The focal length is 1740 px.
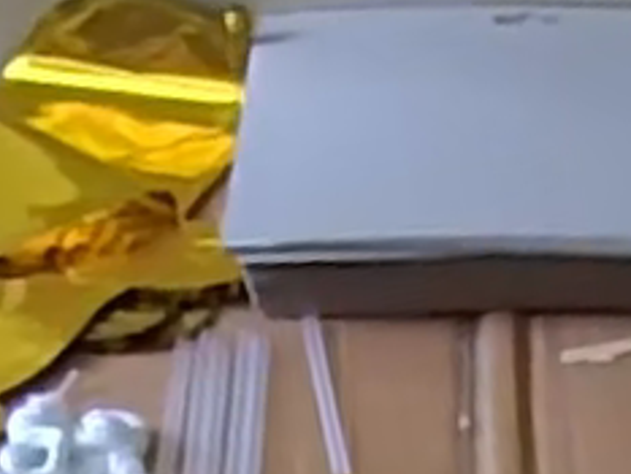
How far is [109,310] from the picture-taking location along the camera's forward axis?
621mm

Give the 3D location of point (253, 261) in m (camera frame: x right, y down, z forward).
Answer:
(-0.021, 0.009, 0.609)

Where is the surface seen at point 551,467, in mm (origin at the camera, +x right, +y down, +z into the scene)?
(76, 75, 557)

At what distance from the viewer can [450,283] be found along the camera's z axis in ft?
2.07

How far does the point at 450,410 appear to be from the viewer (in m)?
0.58

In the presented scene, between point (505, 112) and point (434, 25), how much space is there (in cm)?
7.0

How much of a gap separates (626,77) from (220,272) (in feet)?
0.61

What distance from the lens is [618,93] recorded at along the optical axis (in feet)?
2.25

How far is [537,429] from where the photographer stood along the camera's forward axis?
572 mm

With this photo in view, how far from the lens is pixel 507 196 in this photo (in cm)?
64.0

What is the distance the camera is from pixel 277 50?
0.72m

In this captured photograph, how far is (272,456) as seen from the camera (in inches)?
22.18

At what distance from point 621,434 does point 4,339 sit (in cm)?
21.4

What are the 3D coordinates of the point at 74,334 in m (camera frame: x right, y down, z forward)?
(-0.083, 0.034, 0.613)

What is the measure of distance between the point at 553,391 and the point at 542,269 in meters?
0.06

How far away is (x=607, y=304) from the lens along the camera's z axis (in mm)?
623
